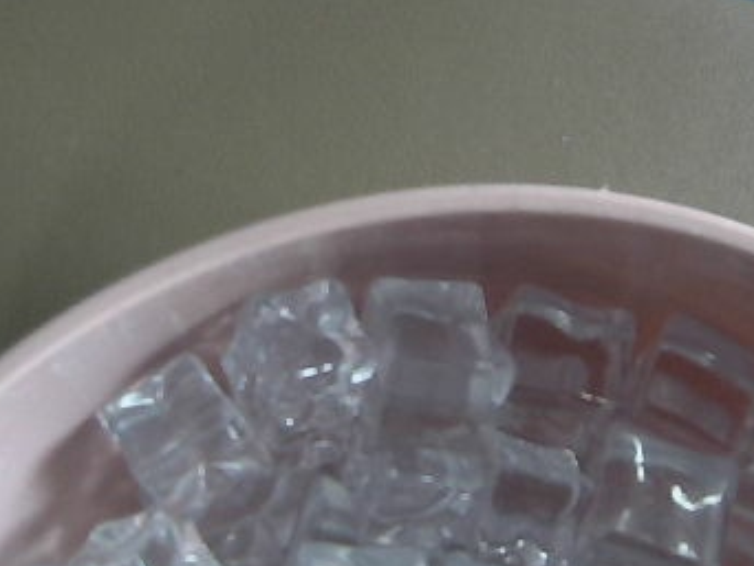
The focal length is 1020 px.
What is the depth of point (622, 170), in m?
0.231
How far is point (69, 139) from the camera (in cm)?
22.2
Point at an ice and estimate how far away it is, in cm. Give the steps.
Pixel: (303, 362)
Opposite edges: (242, 406), (369, 343)
Span in the image = √((369 − 242)² + (406 − 343)²) = 142 px
Real span ≈ 2.3 cm
Depth = focal length × real span / span in the image = 1020 × 2.3 / 142 = 16.5 cm
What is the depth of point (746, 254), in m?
0.134
